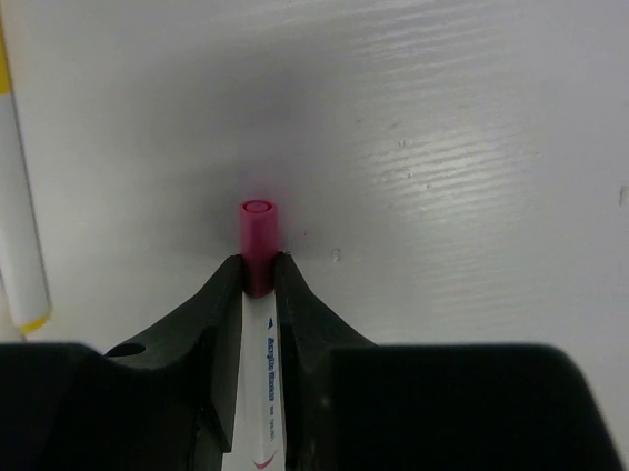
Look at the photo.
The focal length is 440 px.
Q1. What's the range from the camera to the slim magenta-capped pen at (259, 214), in millimeters? Tell me briefly.
A1. Maybe 136 millimeters.

Q2. More than 30 millimeters wide: is that true of the slim magenta-capped pen at (259, 214)? Reply YES or NO.
A2. NO

Q3. From the image, estimate how long the slim magenta-capped pen at (259, 214) really is. Answer in millimeters. Tell me briefly.
A3. 32 millimeters or so.

